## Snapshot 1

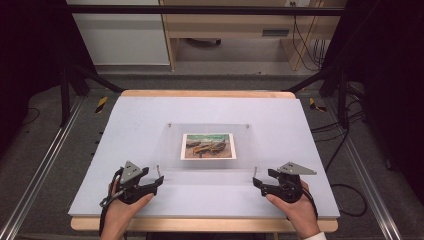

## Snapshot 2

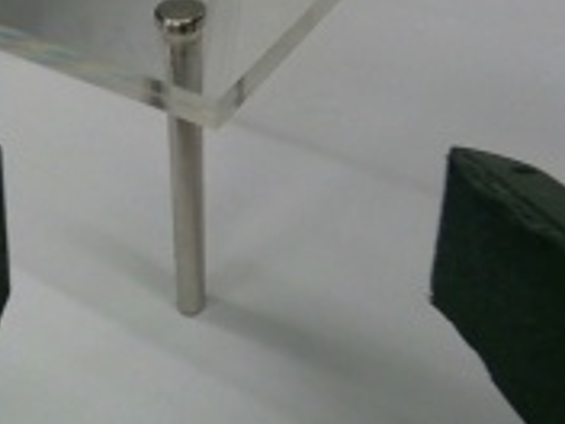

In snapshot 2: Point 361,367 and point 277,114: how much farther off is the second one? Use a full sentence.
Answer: The range offset of point 277,114 beyond point 361,367 is 33 mm.
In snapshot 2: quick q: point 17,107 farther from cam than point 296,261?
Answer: Yes
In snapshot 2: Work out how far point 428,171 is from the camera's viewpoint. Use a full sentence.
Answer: In camera coordinates, point 428,171 has a depth of 163 mm.
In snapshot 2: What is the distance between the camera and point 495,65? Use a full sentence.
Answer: The estimated depth of point 495,65 from the camera is 178 mm.
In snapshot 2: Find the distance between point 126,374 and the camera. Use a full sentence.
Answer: Point 126,374 lies at roughly 142 mm from the camera.
